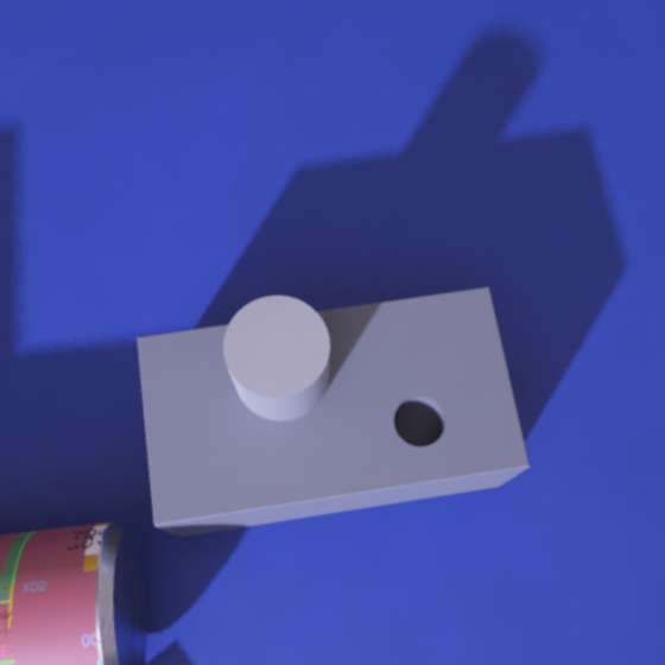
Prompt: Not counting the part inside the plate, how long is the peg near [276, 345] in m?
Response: 0.04 meters

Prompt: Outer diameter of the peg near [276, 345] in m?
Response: 0.04 meters

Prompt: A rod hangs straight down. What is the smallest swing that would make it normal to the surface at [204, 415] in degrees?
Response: 0 degrees

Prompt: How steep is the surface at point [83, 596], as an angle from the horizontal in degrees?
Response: 11 degrees

